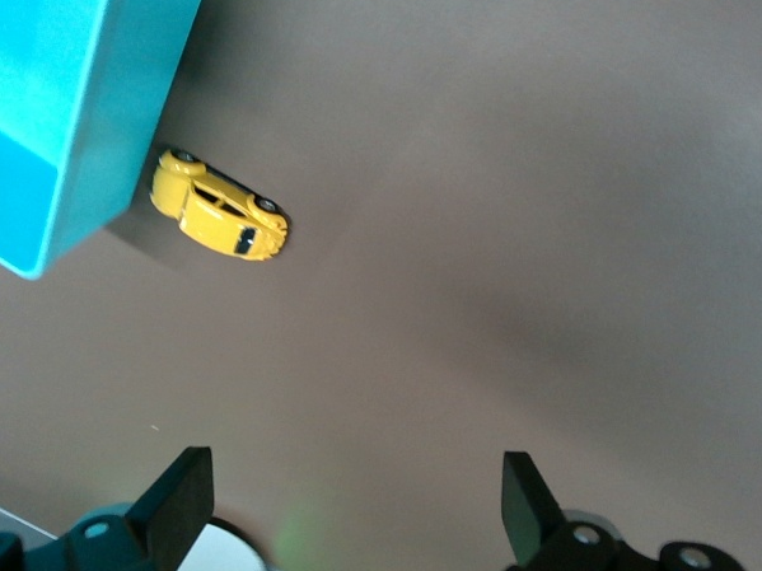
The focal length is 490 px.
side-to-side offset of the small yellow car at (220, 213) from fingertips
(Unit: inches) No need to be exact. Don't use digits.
Left by four inches
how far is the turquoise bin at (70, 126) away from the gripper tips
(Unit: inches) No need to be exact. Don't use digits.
Nine inches
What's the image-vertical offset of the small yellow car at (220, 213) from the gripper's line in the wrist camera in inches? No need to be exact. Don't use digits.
Up by four inches
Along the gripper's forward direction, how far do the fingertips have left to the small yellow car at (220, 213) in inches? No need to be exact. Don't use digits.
Eight inches
